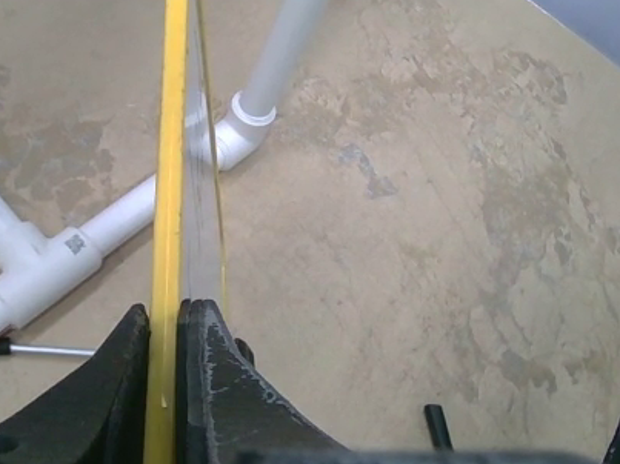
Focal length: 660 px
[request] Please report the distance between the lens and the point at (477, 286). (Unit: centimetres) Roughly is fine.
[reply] 54 centimetres from the camera.
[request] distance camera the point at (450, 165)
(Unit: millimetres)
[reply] It's about 591 millimetres away.
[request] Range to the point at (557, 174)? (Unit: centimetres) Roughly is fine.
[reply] Close to 64 centimetres.
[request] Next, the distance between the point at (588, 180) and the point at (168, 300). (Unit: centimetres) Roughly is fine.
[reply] I get 59 centimetres.
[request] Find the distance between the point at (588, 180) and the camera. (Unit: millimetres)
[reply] Close to 648 millimetres.
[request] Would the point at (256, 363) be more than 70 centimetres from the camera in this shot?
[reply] Nope
